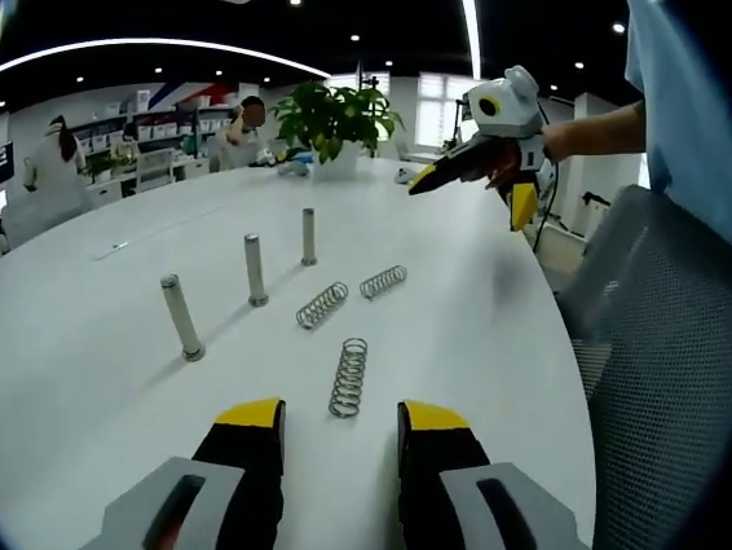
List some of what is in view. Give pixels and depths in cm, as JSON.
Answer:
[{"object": "leafy green potted plant", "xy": [334, 115], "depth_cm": 66.7}, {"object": "big white smooth-topped table", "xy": [521, 319], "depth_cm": 21.8}]

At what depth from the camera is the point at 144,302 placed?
19.2cm

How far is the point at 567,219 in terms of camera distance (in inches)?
142.31

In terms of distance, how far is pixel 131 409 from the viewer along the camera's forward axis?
101 mm

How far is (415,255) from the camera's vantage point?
0.32 metres

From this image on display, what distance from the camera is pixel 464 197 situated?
0.73m

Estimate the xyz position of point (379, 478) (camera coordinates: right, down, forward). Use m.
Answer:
(0.008, 0.092, 0.099)

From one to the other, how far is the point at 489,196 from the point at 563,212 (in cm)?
434.4

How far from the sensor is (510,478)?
53mm

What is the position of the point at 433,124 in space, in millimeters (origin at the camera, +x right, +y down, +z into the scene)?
(1400, -2979, 4755)

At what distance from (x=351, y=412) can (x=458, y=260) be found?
0.24 m

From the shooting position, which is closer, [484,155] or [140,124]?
[484,155]

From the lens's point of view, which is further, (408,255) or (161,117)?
(161,117)

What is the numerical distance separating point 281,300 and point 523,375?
0.645 feet

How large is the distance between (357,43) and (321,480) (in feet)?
18.22

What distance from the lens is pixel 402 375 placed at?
15.9cm

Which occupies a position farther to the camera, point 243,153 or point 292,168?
point 243,153

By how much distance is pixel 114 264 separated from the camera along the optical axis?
0.817 ft
